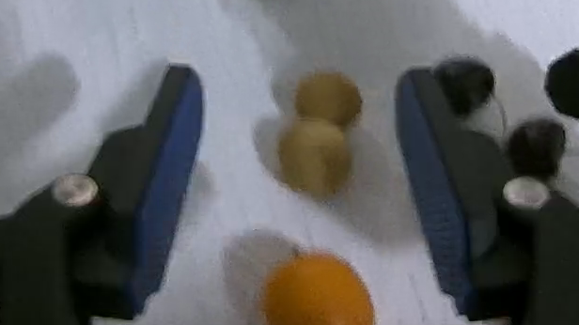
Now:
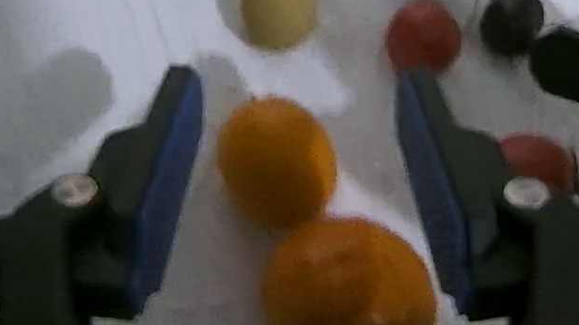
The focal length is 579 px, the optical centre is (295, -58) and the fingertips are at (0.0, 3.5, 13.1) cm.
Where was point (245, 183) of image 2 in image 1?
out of view
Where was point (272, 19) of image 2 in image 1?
[308, 167]
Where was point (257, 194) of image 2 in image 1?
out of view
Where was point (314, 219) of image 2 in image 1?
out of view
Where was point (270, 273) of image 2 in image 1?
out of view
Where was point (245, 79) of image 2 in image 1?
[285, 228]
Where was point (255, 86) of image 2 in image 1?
[295, 236]
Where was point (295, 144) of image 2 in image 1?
[335, 293]
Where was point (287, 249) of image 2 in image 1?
out of view
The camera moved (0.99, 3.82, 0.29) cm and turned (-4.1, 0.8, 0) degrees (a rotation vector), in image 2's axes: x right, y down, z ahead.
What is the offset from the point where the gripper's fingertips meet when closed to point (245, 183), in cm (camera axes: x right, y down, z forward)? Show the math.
Same point in image 1: out of view, so can't triangulate
Depth: about 14.2 cm
Right of the camera: about -1.3 cm
Down from the camera: about 6.3 cm
From the fingertips = (right, down, depth) - fingertips = (-1.3, 6.3, 14.2) - (0.0, 3.5, 13.1) = (-1.3, 2.8, 1.1) cm
If I closed now, would that point be between the fingertips? no
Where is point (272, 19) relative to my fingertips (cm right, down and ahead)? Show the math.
Same point in image 1: (308, 167)
Lens distortion: too large to triangulate
Depth: about 18.8 cm
Right of the camera = (x - centre x) * depth / focal length = (272 - 295) * 18.8 / 579 = -0.7 cm
Down from the camera = (y - centre y) * depth / focal length = (19 - (-58)) * 18.8 / 579 = 2.5 cm
From the fingertips = (right, down, depth) - fingertips = (-0.7, 2.5, 18.8) - (0.0, 3.5, 13.1) = (-0.7, -1.0, 5.7) cm
If I closed now, would that point be between the fingertips? no
